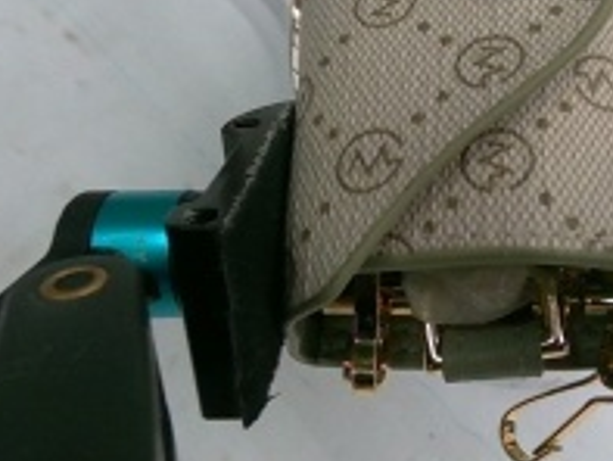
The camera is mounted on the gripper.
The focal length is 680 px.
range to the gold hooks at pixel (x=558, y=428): 19.9 cm.
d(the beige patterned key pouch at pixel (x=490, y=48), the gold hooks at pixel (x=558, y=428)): 14.8 cm.
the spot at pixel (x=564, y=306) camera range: 8.9 cm.
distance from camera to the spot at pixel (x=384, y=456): 19.9 cm.
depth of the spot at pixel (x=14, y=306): 7.3 cm.
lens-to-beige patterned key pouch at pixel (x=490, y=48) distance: 9.0 cm.
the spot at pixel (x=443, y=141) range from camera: 8.8 cm.
